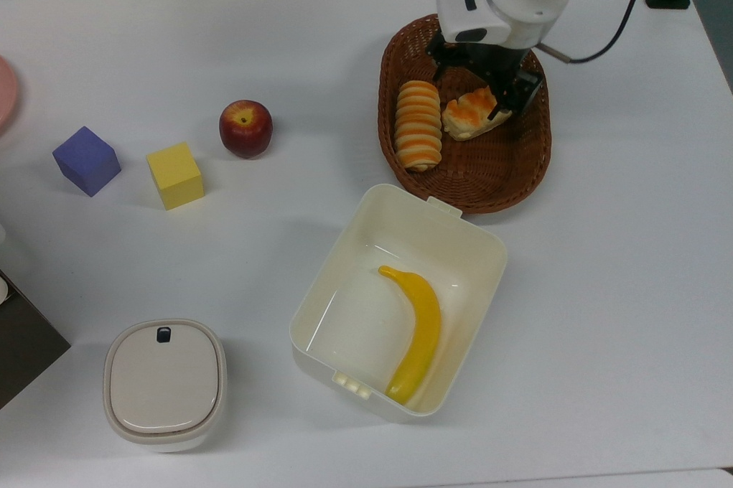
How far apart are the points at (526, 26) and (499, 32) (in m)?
0.028
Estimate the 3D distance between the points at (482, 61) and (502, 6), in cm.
9.4
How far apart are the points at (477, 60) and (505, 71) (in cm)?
4.7
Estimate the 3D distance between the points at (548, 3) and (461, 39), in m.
0.094
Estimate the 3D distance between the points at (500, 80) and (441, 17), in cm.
14.7
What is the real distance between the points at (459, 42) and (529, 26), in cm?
13.3
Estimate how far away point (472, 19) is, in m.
0.692
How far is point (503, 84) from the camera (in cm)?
82.6
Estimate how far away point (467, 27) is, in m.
0.692
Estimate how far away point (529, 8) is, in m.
0.661
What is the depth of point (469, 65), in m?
0.812
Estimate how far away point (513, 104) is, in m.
0.831
